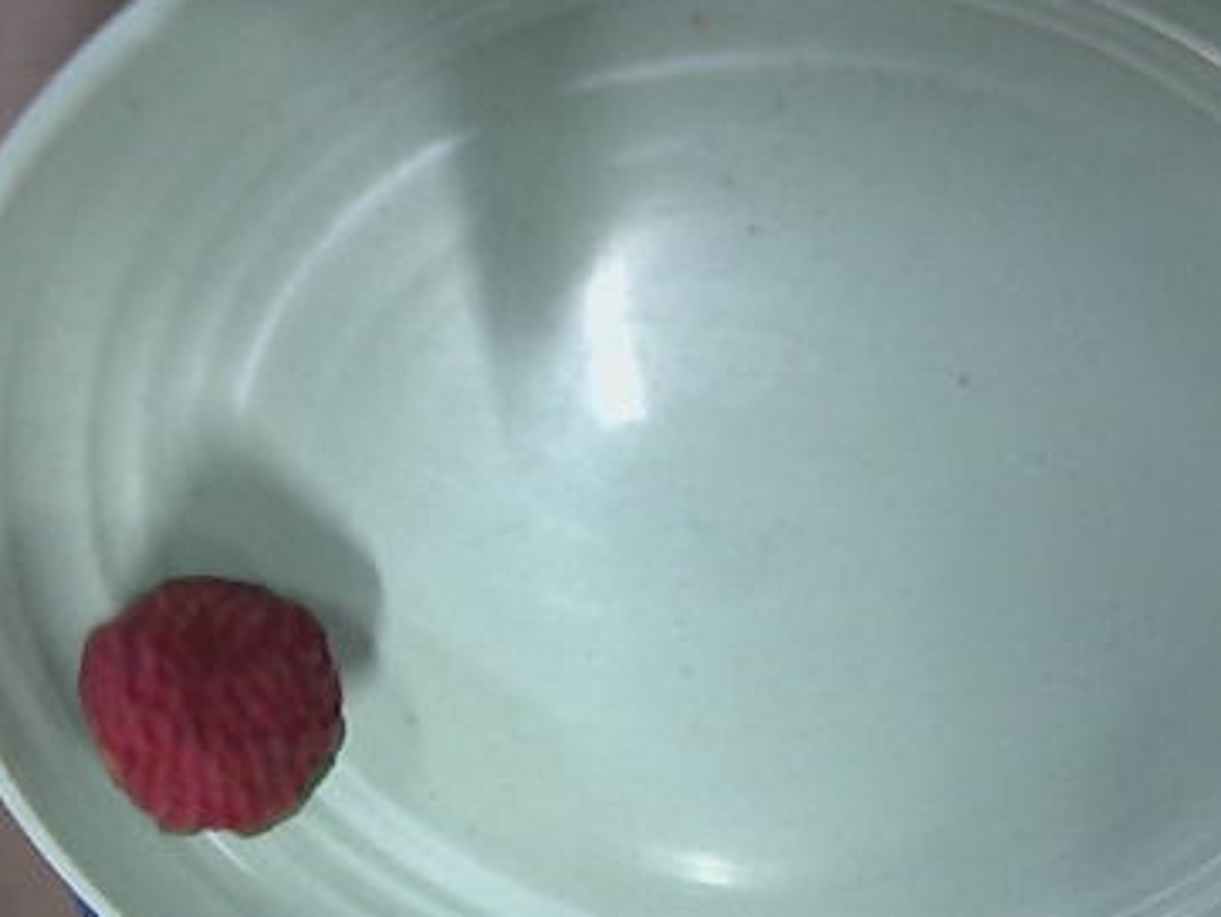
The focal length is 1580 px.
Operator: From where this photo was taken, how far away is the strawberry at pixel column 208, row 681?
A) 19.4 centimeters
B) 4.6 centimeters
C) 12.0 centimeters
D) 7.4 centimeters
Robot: A
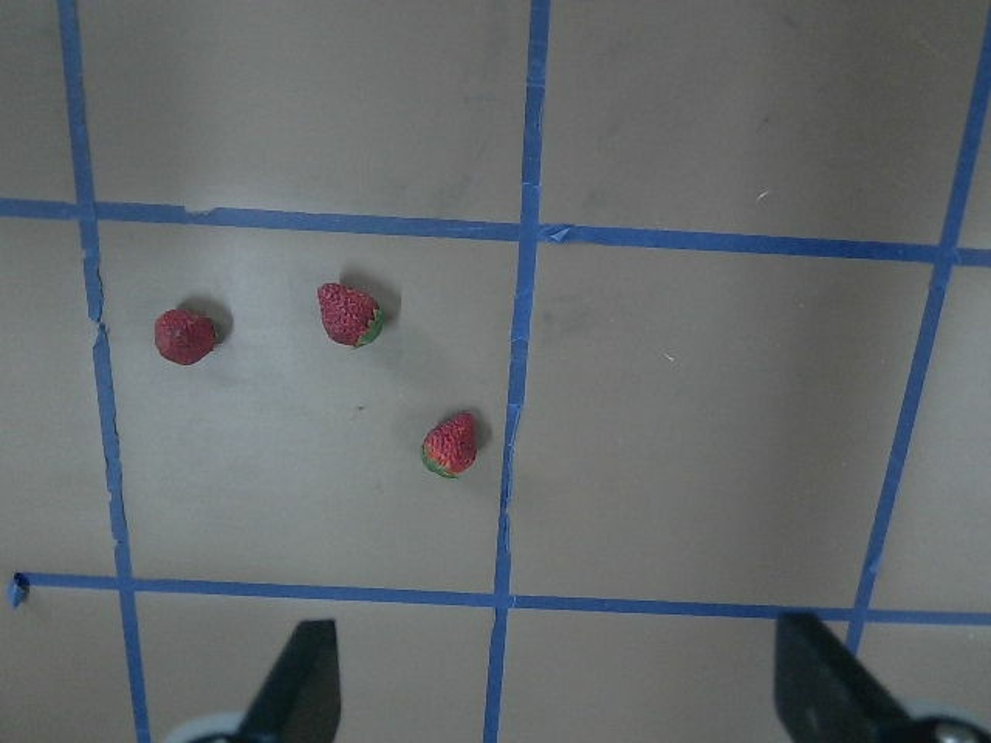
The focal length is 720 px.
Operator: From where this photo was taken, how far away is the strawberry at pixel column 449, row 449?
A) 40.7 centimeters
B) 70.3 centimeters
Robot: A
